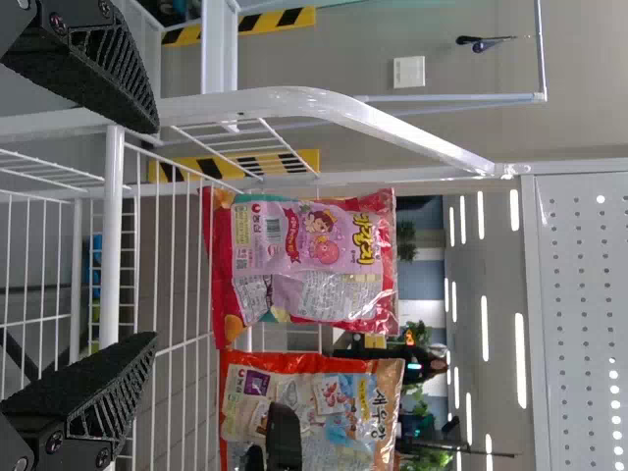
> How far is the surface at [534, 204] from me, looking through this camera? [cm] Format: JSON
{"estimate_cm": 44.2}
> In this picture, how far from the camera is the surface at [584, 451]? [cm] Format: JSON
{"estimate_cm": 41.5}
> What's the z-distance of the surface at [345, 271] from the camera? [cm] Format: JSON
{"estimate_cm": 42.5}
